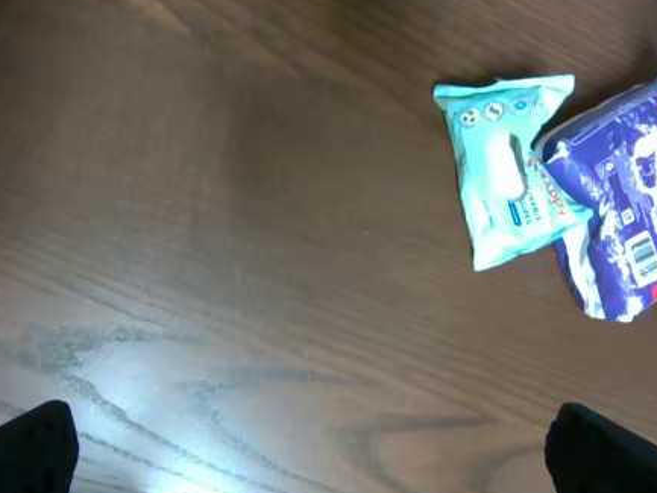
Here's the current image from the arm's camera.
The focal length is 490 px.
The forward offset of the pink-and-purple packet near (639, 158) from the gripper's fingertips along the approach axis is 23.2 cm.
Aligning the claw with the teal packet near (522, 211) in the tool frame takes 13.9 cm to the right and 4.4 cm down.
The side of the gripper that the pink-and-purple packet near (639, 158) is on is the right.
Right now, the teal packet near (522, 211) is 27.5 cm from the gripper tips.
